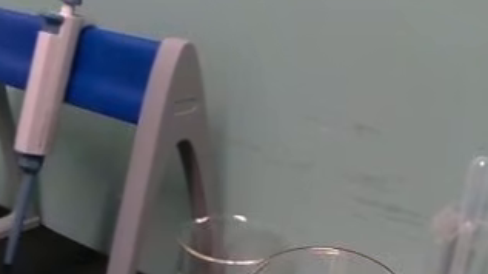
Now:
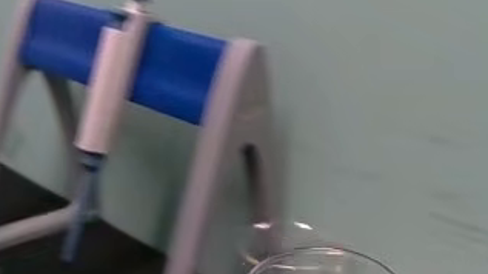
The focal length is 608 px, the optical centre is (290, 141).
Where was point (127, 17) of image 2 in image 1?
[61, 21]
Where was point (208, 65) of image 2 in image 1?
[143, 65]
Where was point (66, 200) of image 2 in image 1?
[6, 209]
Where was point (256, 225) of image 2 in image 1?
[196, 220]
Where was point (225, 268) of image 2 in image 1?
[168, 265]
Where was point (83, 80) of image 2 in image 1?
[19, 84]
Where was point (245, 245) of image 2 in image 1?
[186, 240]
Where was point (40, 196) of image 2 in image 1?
out of view
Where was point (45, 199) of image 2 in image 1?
out of view
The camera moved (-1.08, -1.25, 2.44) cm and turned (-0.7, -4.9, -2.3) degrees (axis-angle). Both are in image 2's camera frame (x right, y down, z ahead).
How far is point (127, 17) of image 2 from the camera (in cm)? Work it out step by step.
Match in image 1: (61, 21)
Lens distortion: small
Without the rotation = (61, 21) rotated by (0.7, 4.9, 2.3) degrees = (123, 9)
Parallax in y = 9 - 17 = -8 px, too small to triangulate
Depth: about 47.9 cm
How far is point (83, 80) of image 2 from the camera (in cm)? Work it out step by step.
Match in image 1: (19, 84)
Lens distortion: small
Without the rotation = (19, 84) rotated by (0.7, 4.9, 2.3) degrees = (81, 69)
Parallax in y = 69 - 80 = -11 px
Pixels from centre = 69 - 141 = -72 px
Depth = (focal length * move down - pixels from centre * move ahead) / parallax = (608 * (-1.25) - (-72) * 2.44) / (-11) = (-760 - (-175.68)) / (-11) = -584.32 / (-11) = 53.1 cm
